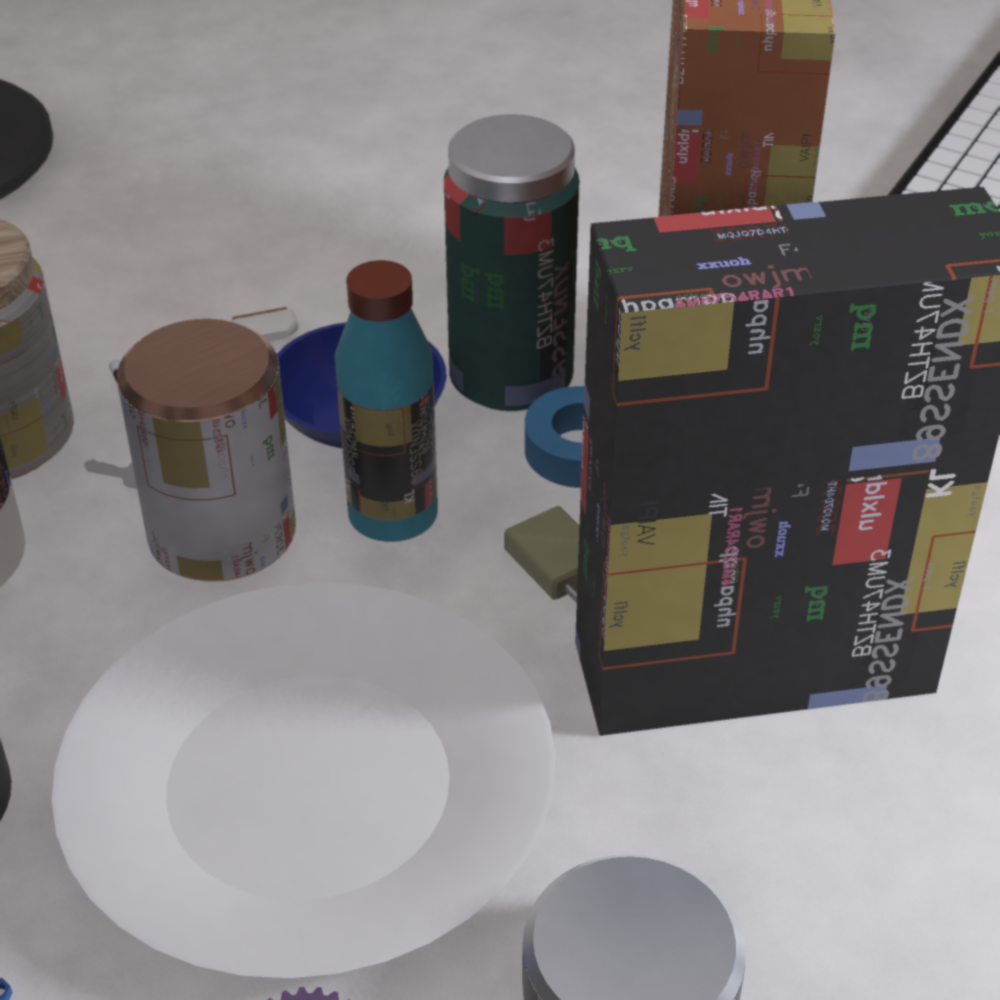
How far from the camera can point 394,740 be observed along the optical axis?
0.79m

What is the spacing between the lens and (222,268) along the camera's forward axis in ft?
3.49

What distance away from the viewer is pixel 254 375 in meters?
0.81

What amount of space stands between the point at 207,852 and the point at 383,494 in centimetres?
20.4

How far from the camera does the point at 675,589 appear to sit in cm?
73.8

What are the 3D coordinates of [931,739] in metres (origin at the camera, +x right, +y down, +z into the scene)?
(0.192, 0.107, 0.794)

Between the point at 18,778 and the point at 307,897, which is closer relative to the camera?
the point at 307,897

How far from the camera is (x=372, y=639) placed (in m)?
0.82

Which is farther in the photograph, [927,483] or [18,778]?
[18,778]

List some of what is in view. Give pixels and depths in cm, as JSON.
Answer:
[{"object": "box", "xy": [783, 453], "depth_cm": 69.6}, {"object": "charger", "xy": [547, 550], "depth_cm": 86.2}]

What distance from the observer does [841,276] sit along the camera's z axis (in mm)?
651

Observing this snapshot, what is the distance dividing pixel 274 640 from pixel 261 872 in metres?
0.12

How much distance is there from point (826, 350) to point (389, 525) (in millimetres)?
288

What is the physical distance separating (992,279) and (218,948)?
390mm

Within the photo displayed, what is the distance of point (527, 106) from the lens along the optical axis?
120.0 cm

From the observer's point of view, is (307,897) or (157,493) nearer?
(307,897)

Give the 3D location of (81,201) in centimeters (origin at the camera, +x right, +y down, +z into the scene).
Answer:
(-26.2, -18.7, 111.6)

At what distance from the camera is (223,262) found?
3.501 ft
